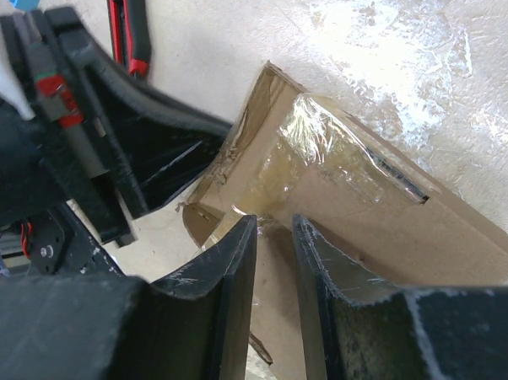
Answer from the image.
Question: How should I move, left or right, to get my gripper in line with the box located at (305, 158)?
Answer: From what I can see, right.

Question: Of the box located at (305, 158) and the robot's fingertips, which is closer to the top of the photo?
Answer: The box located at (305, 158) is closer to the top edge than the robot's fingertips.

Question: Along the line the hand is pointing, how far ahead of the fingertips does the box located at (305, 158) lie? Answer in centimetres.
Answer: About 1.8 centimetres along the axis.

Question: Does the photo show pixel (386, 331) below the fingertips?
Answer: Yes.

